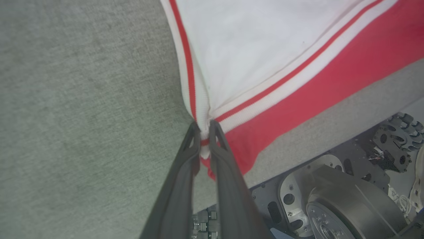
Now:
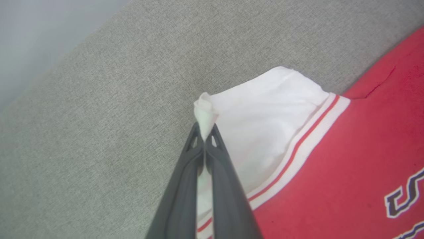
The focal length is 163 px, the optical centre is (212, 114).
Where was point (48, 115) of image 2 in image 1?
out of view
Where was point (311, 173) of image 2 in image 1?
out of view
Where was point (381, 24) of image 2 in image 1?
out of view
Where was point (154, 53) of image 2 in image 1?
out of view
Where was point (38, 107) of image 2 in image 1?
out of view
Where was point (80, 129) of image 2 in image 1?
out of view
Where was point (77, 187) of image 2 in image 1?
out of view
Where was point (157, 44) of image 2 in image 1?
out of view
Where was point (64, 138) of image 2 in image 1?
out of view
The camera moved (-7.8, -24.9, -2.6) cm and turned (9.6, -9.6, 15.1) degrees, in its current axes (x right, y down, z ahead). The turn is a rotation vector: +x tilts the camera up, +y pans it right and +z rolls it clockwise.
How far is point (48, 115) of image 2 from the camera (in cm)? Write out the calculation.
In image 1: out of view, so can't triangulate
Depth ≈ 16.5 cm
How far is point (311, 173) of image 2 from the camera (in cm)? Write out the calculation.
In image 1: out of view, so can't triangulate
Depth ≈ 13.9 cm
